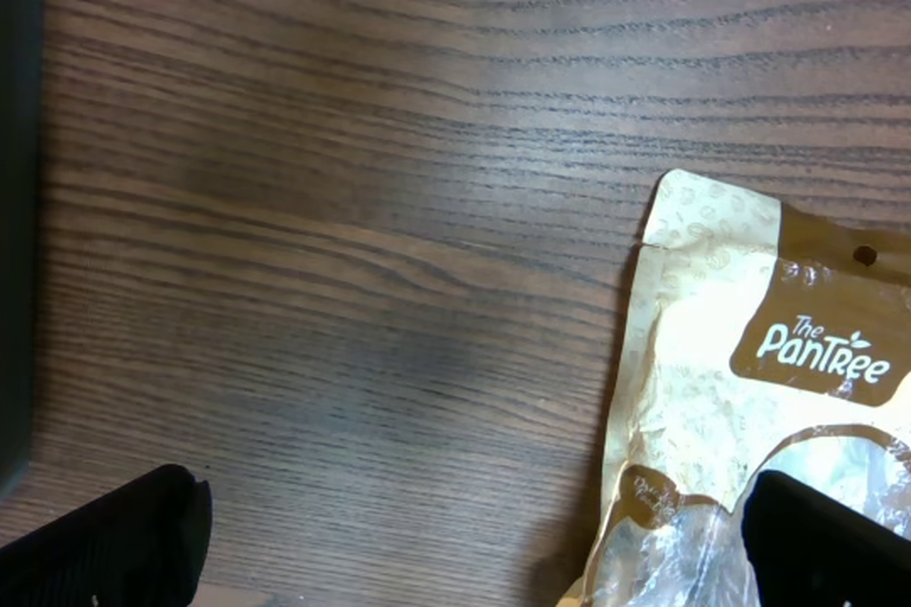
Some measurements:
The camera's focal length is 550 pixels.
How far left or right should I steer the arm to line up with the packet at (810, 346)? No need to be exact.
Close to 12cm to the right.
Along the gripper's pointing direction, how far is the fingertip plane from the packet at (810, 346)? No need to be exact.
It's 10cm.
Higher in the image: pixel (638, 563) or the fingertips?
The fingertips are higher in the image.
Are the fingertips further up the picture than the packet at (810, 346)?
No.
